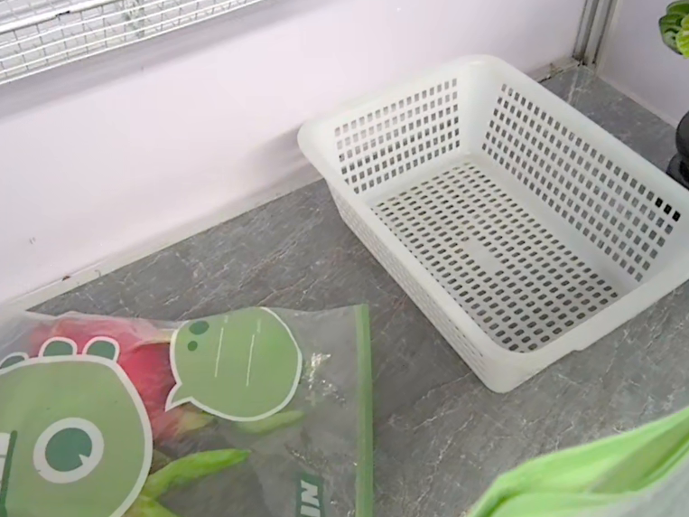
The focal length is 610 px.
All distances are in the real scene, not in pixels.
Length of the straight line joining the spot at 66,387 and the spot at 362,194?
Answer: 14.9 inches
Camera distance of the spot at 362,194?
Answer: 28.0 inches
How do the spot at 66,387 and the spot at 403,134 compare, which is closer to the camera?
Answer: the spot at 66,387
For the spot at 266,255 and the spot at 436,391, whose distance to the camera is larger?
Answer: the spot at 266,255
The spot at 100,236 is how far from the camera?
Answer: 27.2 inches
Let me know the depth of the spot at 243,136.
Answer: 28.5 inches
